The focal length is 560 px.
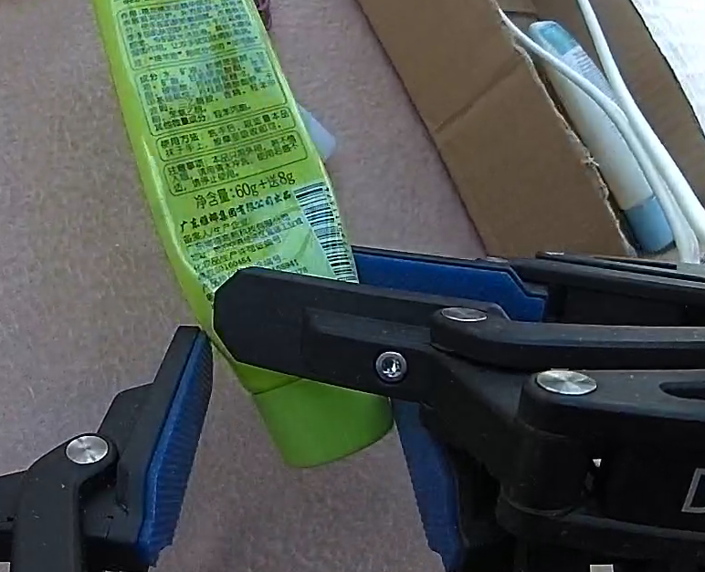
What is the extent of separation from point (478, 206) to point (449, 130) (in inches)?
1.32

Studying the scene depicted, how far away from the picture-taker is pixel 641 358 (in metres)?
0.07

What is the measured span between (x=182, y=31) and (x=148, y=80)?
0.02 metres

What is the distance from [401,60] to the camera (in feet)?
0.76

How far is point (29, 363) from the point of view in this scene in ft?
0.44

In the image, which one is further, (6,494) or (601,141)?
(601,141)

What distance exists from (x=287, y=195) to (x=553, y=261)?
0.07 metres

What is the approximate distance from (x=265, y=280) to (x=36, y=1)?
5.76 inches

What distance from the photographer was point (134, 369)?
149 mm

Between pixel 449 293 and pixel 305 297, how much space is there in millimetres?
44

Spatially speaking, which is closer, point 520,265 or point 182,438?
point 182,438

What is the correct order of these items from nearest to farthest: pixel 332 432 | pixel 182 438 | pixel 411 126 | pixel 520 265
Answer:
pixel 182 438, pixel 332 432, pixel 520 265, pixel 411 126

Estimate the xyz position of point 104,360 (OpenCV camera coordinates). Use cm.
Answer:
(-6.8, 2.3, 14.5)

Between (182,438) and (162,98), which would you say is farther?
(162,98)

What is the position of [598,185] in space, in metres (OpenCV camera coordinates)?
(0.086, -0.032, 0.181)

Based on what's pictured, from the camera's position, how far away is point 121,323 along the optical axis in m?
0.15

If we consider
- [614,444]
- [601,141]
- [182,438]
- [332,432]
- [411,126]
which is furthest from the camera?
[601,141]

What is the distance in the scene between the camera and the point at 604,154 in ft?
0.91

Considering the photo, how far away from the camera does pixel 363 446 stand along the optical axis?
11.7 cm

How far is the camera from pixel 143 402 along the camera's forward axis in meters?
0.09

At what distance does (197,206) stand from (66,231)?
0.06 meters

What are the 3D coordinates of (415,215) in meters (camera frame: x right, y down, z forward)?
(0.025, -0.027, 0.221)

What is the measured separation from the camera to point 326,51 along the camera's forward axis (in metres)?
0.22
